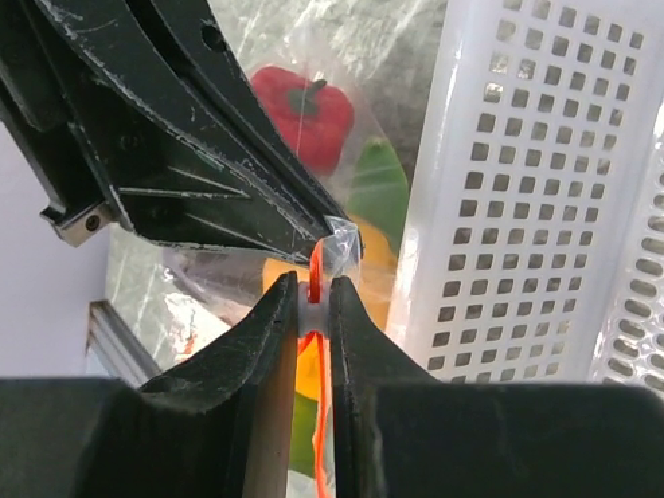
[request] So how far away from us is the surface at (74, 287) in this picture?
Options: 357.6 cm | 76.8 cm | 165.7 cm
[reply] 76.8 cm
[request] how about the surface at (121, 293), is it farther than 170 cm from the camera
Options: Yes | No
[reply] No
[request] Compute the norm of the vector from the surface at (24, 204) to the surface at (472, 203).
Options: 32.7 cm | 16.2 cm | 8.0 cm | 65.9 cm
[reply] 65.9 cm
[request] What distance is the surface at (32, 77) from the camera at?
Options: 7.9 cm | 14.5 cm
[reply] 14.5 cm
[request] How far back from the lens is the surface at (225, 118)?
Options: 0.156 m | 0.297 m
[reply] 0.156 m
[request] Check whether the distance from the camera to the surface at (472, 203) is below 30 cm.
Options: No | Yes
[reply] Yes
